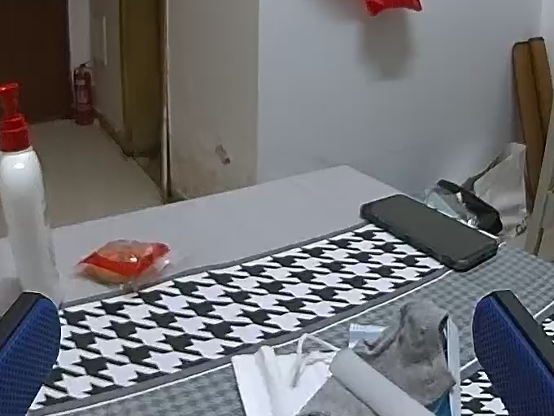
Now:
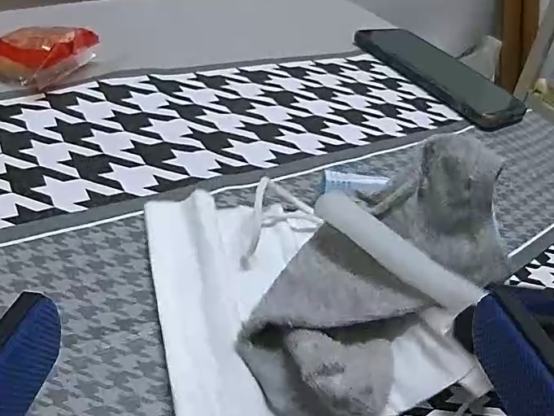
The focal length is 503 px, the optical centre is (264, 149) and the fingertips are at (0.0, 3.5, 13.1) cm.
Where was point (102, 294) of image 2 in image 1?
[213, 412]
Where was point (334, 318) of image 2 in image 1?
out of view
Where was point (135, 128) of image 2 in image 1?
[204, 313]
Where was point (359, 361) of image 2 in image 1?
out of view
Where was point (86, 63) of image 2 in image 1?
[163, 267]
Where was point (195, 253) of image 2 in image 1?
[265, 383]
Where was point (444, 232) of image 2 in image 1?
[413, 361]
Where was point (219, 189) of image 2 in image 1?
[273, 345]
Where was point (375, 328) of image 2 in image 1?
out of view
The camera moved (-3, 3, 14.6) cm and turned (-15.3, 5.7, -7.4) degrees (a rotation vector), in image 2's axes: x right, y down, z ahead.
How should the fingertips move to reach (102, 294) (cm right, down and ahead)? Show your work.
Same point in image 1: (213, 412)
Lens distortion: too large to triangulate
Depth by eye ≈ 18.6 cm
Right of the camera ≈ -6.4 cm
Down from the camera ≈ 5.8 cm
From the fingertips = (right, down, depth) − fingertips = (-6.4, 5.8, 18.6) − (0.0, 3.5, 13.1) = (-6.4, 2.3, 5.5) cm
If I closed now, would that point be between the fingertips? no
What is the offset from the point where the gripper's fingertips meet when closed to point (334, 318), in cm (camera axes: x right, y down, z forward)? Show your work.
Same point in image 1: out of view, so can't triangulate
Depth by eye ≈ 18.1 cm
Right of the camera ≈ 2.6 cm
Down from the camera ≈ 6.4 cm
From the fingertips = (right, down, depth) − fingertips = (2.6, 6.4, 18.1) − (0.0, 3.5, 13.1) = (2.6, 2.9, 5.0) cm
If I closed now, would that point be between the fingertips? no
